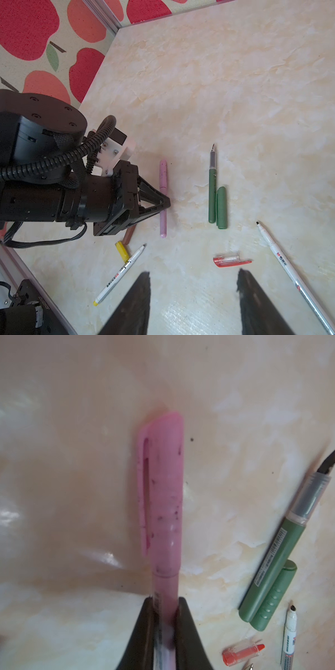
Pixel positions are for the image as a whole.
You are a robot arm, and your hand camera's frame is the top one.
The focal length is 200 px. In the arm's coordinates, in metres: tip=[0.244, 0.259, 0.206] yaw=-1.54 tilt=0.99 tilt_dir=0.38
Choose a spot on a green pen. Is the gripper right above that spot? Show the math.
Green pen: at (211, 196)
Going straight down, the gripper lands at: (262, 271)
Gap right in the picture ≈ -0.058 m
Gap up in the picture ≈ 0.099 m
Picture right, in the arm's axes = (cos(yaw), sin(yaw)) = (cos(-1.54), sin(-1.54)) = (0.031, -1.000)
Picture up, in the arm's axes = (-sin(yaw), cos(yaw)) = (1.000, 0.031)
Move = gap right × picture right + gap up × picture up = -0.058 × (0.031, -1.000) + 0.099 × (1.000, 0.031) = (0.097, 0.061) m
Goal = tip + move = (0.244, 0.259) + (0.097, 0.061) = (0.341, 0.320) m
Length of the move = √(0.097² + 0.061²) = 0.115 m
Lined up (within 0.02 m)? 0.115 ≥ 0.02, so no
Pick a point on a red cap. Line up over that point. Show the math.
Red cap: at (229, 260)
Going straight down, the gripper lands at: (262, 271)
Gap right in the picture ≈ -0.041 m
Gap up in the picture ≈ 0.013 m
Picture right, in the arm's axes = (cos(yaw), sin(yaw)) = (cos(-1.54), sin(-1.54)) = (0.031, -1.000)
Picture up, in the arm's axes = (-sin(yaw), cos(yaw)) = (1.000, 0.031)
Move = gap right × picture right + gap up × picture up = -0.041 × (0.031, -1.000) + 0.013 × (1.000, 0.031) = (0.012, 0.041) m
Goal = tip + move = (0.244, 0.259) + (0.012, 0.041) = (0.256, 0.300) m
Length of the move = √(0.012² + 0.041²) = 0.043 m
Already lined up (within 0.02 m)? 0.043 ≥ 0.02, so no
